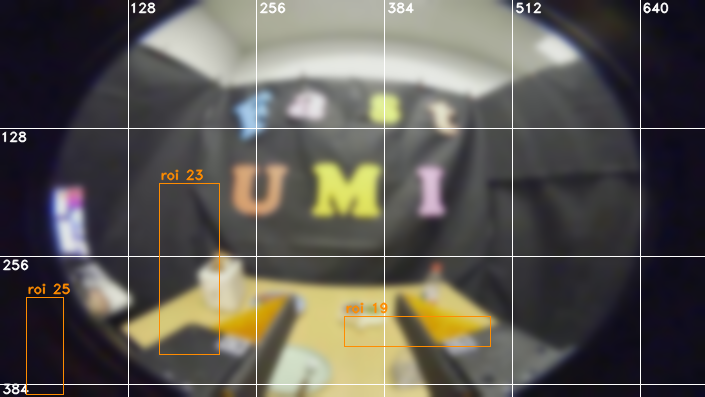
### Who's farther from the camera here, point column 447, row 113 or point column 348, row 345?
Point column 447, row 113

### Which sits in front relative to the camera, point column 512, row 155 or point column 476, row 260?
Point column 512, row 155

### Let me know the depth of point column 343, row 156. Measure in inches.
40.9 in

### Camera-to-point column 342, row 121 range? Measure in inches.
41.6 in

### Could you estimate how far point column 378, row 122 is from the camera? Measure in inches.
42.0 in

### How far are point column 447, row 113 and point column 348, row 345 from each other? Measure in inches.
56.2 in

